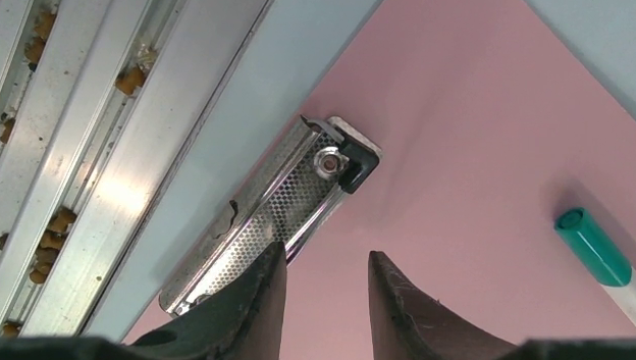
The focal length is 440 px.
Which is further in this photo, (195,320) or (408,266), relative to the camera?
(408,266)

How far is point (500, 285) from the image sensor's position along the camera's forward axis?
177 mm

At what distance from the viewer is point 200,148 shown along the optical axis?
5.63 inches

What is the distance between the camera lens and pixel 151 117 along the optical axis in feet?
0.507

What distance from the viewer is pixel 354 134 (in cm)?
13.8

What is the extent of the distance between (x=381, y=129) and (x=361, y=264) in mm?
55

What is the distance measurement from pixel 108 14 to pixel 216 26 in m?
0.035

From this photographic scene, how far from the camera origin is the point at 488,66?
136mm

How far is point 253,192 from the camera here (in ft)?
0.479

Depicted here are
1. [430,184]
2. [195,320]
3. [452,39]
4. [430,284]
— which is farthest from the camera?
[430,284]

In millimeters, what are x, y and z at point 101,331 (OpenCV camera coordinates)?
(-87, 61, 176)

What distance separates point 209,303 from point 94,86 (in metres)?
0.096

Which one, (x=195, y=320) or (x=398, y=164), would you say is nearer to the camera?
(x=195, y=320)

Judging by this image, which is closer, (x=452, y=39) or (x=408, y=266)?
(x=452, y=39)

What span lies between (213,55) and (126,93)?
3.6cm

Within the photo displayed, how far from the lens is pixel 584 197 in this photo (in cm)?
16.0

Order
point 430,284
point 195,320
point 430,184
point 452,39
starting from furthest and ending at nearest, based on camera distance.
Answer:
1. point 430,284
2. point 430,184
3. point 452,39
4. point 195,320

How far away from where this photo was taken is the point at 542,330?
18.9cm

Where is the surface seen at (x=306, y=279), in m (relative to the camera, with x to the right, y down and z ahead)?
(-0.004, 0.039, 0.168)

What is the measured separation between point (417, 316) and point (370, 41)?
0.269 ft

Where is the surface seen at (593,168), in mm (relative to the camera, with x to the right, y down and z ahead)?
(100, -4, 155)

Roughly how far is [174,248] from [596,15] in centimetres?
15.8

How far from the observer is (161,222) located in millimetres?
155
